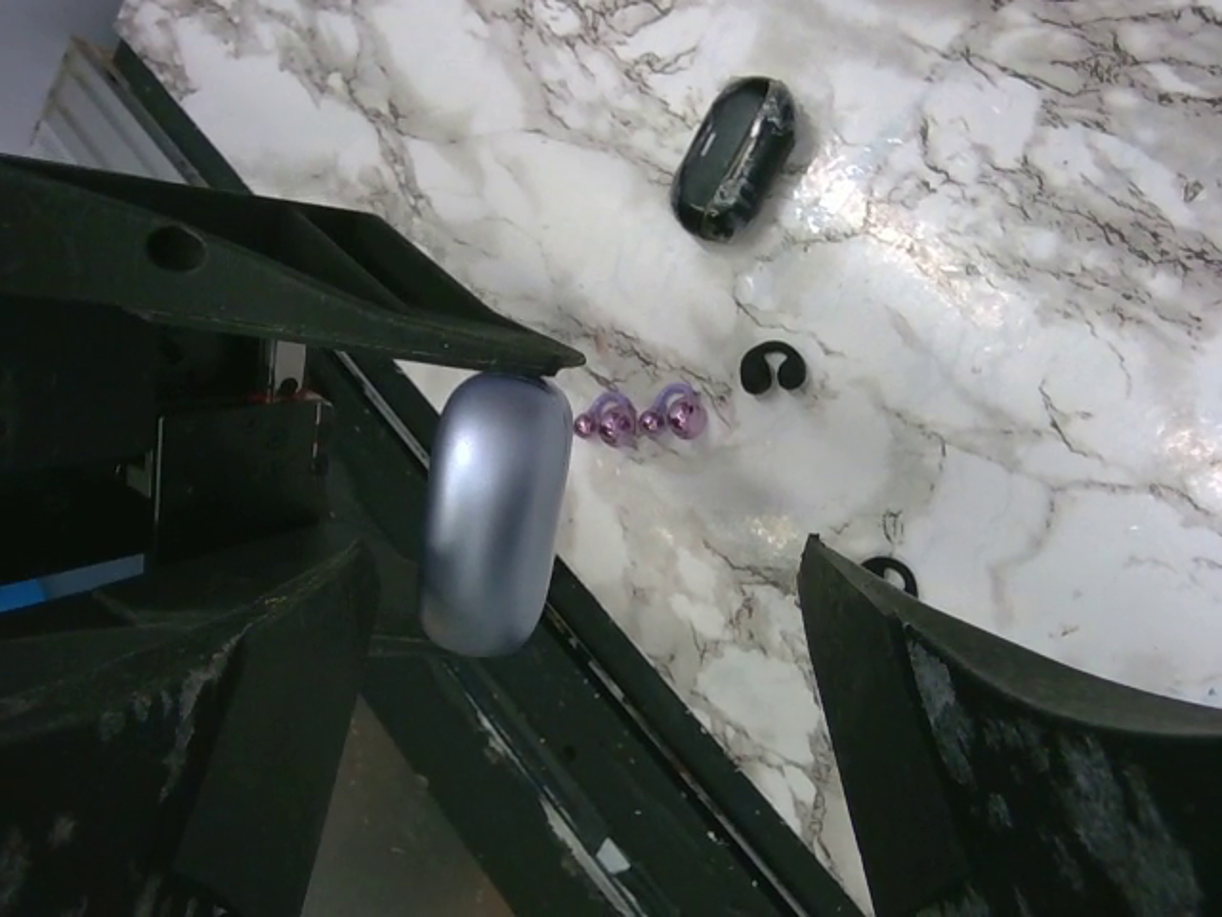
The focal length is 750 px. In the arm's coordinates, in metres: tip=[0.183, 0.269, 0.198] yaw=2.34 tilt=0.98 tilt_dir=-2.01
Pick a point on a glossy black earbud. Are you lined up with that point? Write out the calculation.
Glossy black earbud: pixel (753, 371)
Where the gripper would land if lowered straight down: (809, 514)
Gap right in the picture: about -0.020 m
Gap up in the picture: about 0.060 m
Picture right, in the arm's axes = (cos(yaw), sin(yaw)) = (cos(2.34), sin(2.34)) = (-0.696, 0.718)
Picture up, in the arm's axes = (-sin(yaw), cos(yaw)) = (-0.718, -0.696)
Move = gap right * picture right + gap up * picture up = -0.020 * (-0.696, 0.718) + 0.060 * (-0.718, -0.696) = (-0.029, -0.056) m
New position = tip + move = (0.183, 0.269) + (-0.029, -0.056) = (0.154, 0.213) m
Length of the move = sqrt((-0.029)^2 + (-0.056)^2) = 0.063 m
Lined up (within 0.02 m)? 0.063 >= 0.02, so no
